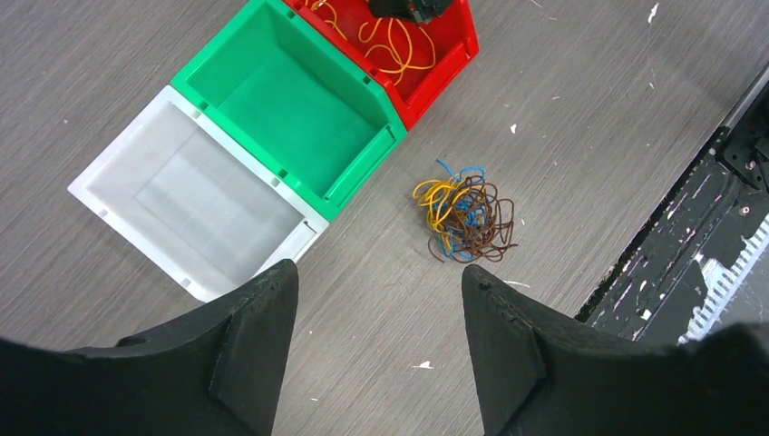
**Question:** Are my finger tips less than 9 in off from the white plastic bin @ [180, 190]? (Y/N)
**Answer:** N

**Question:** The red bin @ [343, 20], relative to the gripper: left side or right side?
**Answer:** left

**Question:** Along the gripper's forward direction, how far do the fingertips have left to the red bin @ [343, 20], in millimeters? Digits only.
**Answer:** 360

